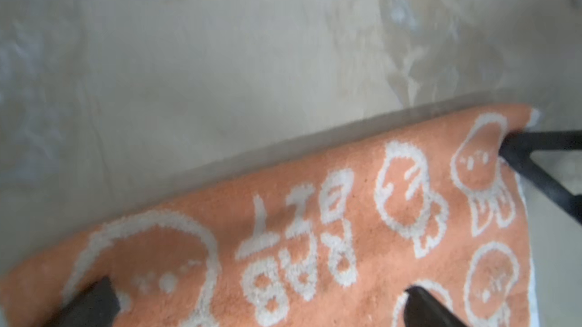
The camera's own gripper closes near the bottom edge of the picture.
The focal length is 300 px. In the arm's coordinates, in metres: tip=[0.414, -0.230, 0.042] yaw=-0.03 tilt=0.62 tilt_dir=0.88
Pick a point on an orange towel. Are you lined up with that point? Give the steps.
Orange towel: pixel (260, 274)
Spot straight below the gripper: (232, 276)
Error right in the picture: about 0.012 m
Error up in the picture: about -0.001 m
Picture right, in the arm's axes = (cos(yaw), sin(yaw)) = (cos(-0.03), sin(-0.03)) = (1.000, -0.030)
Picture up, in the arm's axes = (-sin(yaw), cos(yaw)) = (0.030, 1.000)
Move = error right * picture right + error up * picture up = 0.012 * (1.000, -0.030) + (-0.001) * (0.030, 1.000) = (0.012, -0.001) m
New position = tip + move = (0.414, -0.230) + (0.012, -0.001) = (0.426, -0.231) m
Distance to move = sqrt(0.012^2 + (-0.001)^2) = 0.012 m
Lined up (within 0.02 m)? 0.012 < 0.02, so yes
